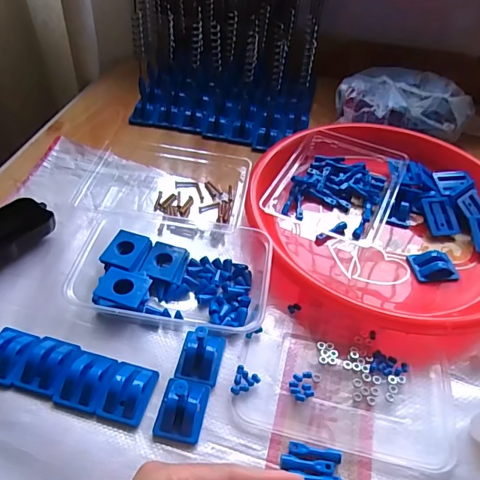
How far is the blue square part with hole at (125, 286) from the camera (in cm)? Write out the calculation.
Edge pixels: (96, 285), (149, 297)
True size: about 4.7 cm
Size in pixels = sqrt((149 - 96)^2 + (297 - 285)^2) = 54 px
Focal length: about 430 px
Distance from the camera = focal length * true size / size in pixels = 430 * 4.7 / 54 = 37.4 cm
